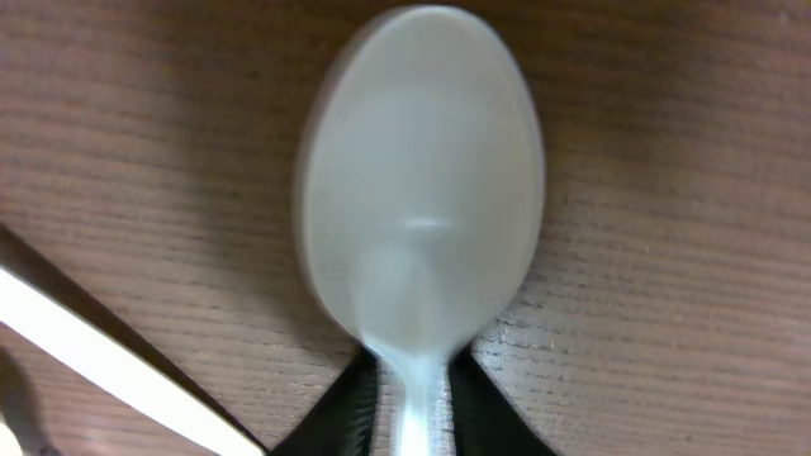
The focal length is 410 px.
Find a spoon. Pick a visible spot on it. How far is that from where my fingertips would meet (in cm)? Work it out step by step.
Where the fingertips would meet: pixel (403, 373), depth ≈ 9.5 cm
Spoon: pixel (421, 176), depth ≈ 6.9 cm
Ahead = object depth - fingertip depth = 6.9 - 9.5 = -2.6 cm
Right of the fingertips ≈ 0.3 cm
Down from the fingertips ≈ -4.2 cm
Distance = √(ahead² + right² + down²) = √((-2.6)² + 0.3² + (-4.2)²) = 4.9 cm
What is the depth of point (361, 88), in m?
0.063
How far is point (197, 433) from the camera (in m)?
0.104
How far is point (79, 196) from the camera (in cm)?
7.5
